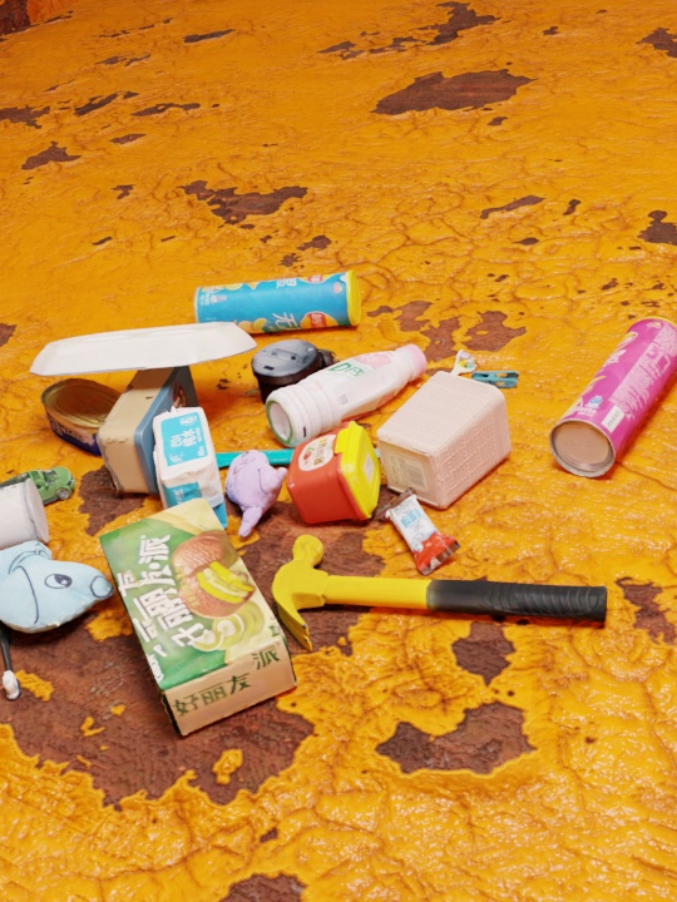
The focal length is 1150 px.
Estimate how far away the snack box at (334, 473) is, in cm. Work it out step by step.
Edges: (346, 423), (346, 520)
Actual size parallel to the image plane ≈ 9.9 cm
Size in the image = 520 − 423 = 97 px
Distance from the camera = focal length × actual size / size in the image = 1150 × 9.9 / 97 = 117.4 cm
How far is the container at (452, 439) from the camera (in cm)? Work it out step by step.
Edges: (392, 488), (499, 388)
Actual size parallel to the image plane ≈ 14.9 cm
Size in the image = √((499 − 392)² + (488 − 388)²) = 146 px
Distance from the camera = focal length × actual size / size in the image = 1150 × 14.9 / 146 = 117.4 cm
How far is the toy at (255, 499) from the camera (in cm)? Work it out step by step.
Edges: (285, 468), (238, 533)
Actual size parallel to the image plane ≈ 8.4 cm
Size in the image = √((285 − 238)² + (533 − 468)²) = 80 px
Distance from the camera = focal length × actual size / size in the image = 1150 × 8.4 / 80 = 120.8 cm
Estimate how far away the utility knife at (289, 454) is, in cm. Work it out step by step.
Edges: (216, 460), (379, 452)
Actual size parallel to the image plane ≈ 17.9 cm
Size in the image = √((379 − 216)² + (460 − 452)²) = 163 px
Distance from the camera = focal length × actual size / size in the image = 1150 × 17.9 / 163 = 126.3 cm
